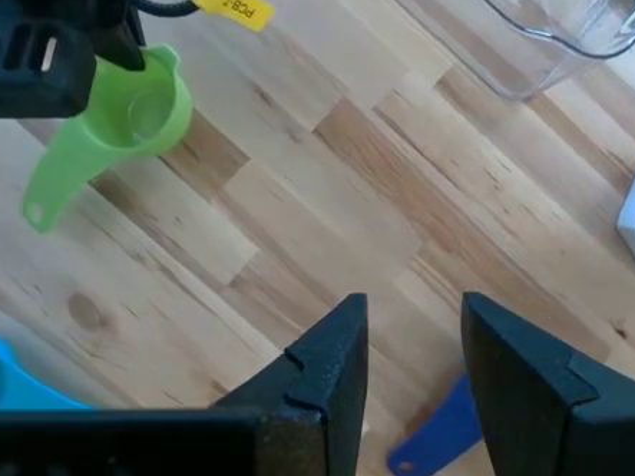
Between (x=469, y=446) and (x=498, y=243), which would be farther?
(x=498, y=243)

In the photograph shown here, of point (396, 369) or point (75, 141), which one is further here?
point (396, 369)

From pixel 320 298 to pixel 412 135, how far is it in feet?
0.464

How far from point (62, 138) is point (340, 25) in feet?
0.678

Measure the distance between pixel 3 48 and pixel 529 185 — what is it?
32.8cm

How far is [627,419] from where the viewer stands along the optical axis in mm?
45

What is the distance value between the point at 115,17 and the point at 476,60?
0.254 metres

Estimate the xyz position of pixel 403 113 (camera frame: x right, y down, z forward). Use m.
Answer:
(0.067, -0.095, 0.350)

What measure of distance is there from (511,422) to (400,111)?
306mm

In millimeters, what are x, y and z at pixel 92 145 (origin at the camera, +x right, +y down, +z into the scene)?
(-133, -56, 295)

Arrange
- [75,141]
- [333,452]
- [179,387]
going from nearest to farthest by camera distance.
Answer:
[333,452] < [75,141] < [179,387]

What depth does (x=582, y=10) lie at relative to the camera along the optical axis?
1.169 ft

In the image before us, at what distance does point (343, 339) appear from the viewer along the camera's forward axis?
79 millimetres

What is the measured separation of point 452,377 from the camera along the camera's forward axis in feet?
1.112

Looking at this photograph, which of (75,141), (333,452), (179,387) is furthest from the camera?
(179,387)

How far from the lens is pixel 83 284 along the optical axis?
339 mm

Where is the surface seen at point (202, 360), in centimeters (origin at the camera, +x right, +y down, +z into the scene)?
(-7.9, 8.6, 33.7)

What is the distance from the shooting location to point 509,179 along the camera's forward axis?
34.8 centimetres

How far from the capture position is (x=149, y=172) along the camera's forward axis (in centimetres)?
34.5

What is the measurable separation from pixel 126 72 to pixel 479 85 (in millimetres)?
253

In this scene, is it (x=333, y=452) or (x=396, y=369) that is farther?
(x=396, y=369)

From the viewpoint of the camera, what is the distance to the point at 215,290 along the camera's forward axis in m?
0.341

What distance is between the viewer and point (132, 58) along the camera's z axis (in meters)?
0.284
